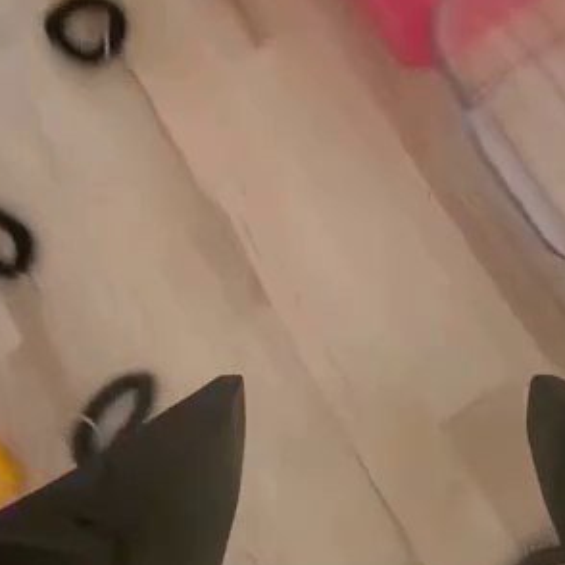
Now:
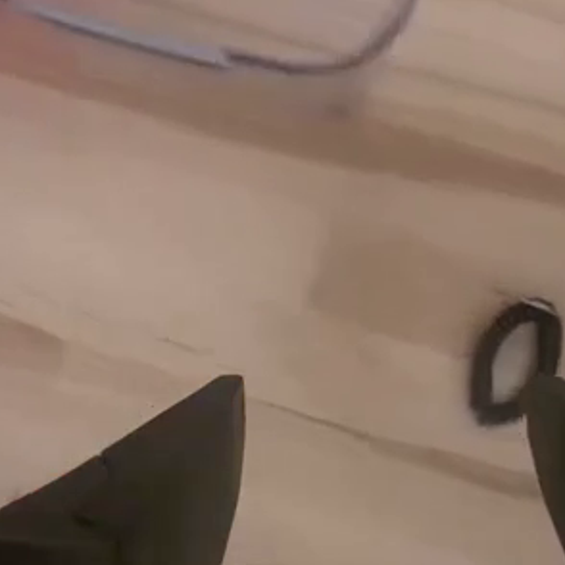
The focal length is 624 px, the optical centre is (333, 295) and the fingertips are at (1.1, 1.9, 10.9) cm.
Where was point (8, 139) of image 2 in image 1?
[351, 158]
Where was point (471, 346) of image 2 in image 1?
[530, 549]
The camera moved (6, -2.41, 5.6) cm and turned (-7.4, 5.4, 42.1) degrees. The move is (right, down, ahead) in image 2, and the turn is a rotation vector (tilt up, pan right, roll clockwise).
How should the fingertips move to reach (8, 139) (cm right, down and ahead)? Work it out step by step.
Match in image 1: (351, 158)
Lens distortion: small
Without the rotation = (351, 158) rotated by (7.4, -5.4, -42.1) degrees = (167, 122)
Disparity in x = 167 - 8 = 159 px
Pixels from centre = 167 - 333 = -166 px
Depth = (focal length * move right - pixels from centre * move ahead) / disparity = (624 * 6 - (-166) * 5.6) / 159 = (3744 - (-929.6)) / 159 = 4673.6 / 159 = 29.4 cm
Right of the camera = (x - centre x) * depth / focal length = (8 - 333) * 29.4 / 624 = -15.3 cm
Down from the camera = (y - centre y) * depth / focal length = (139 - 295) * 29.4 / 624 = -7.3 cm
Offset = (right, down, depth) - fingertips = (-15.3, -7.3, 29.4) - (1.1, 1.9, 10.9) = (-16.4, -9.2, 18.5) cm
If I closed now, would that point be between the fingertips? no
